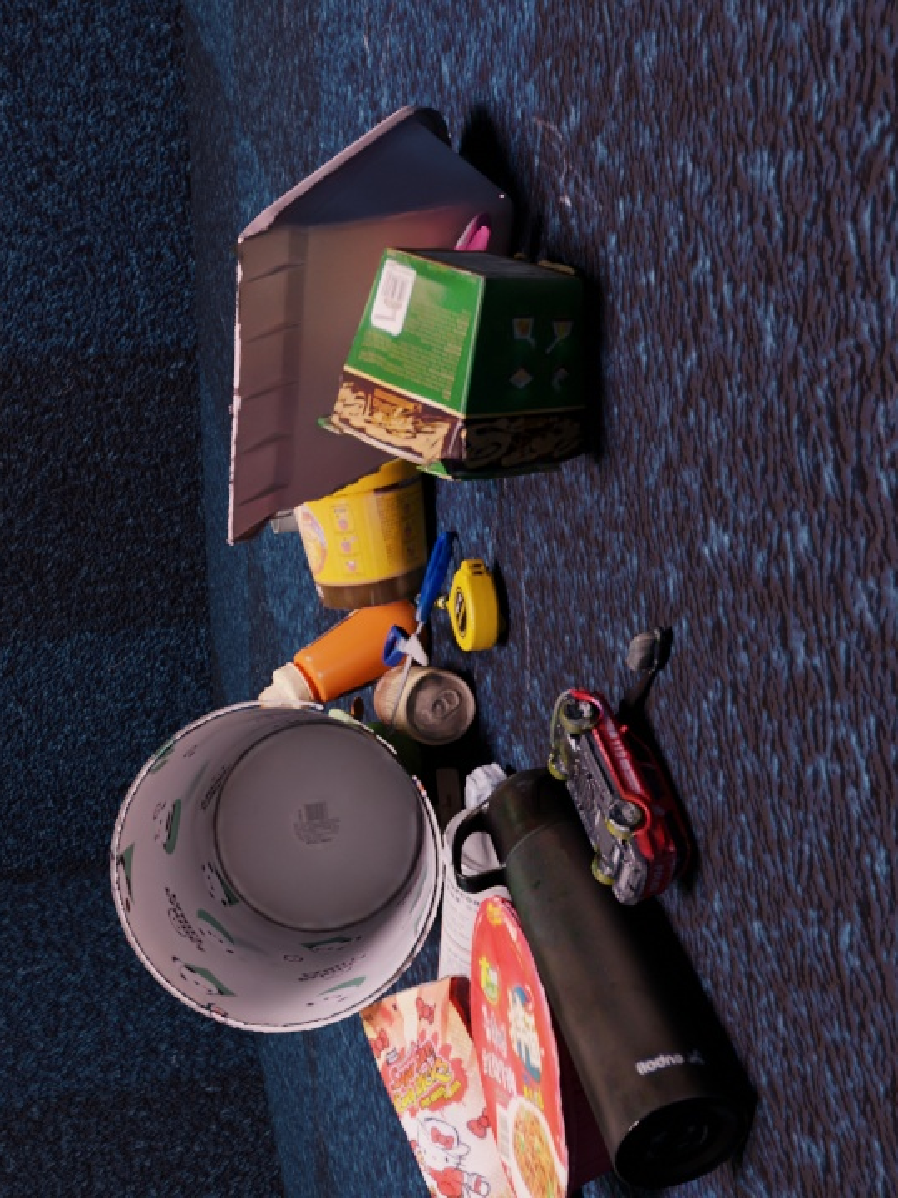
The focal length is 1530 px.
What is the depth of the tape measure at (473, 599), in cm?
105.6
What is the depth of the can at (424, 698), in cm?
119.2
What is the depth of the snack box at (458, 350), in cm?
83.1
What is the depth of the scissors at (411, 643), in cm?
114.6
